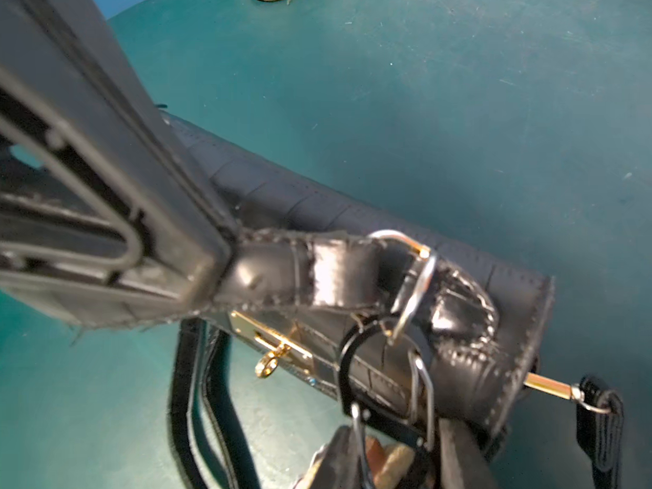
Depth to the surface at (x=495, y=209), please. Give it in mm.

249 millimetres

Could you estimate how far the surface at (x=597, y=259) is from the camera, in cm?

21.2 centimetres

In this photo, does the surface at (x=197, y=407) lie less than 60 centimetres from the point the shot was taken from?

Yes

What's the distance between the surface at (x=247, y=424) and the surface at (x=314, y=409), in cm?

4.3 centimetres

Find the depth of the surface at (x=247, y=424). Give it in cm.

22.6 centimetres

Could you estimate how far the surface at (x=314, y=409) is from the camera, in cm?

21.9 centimetres

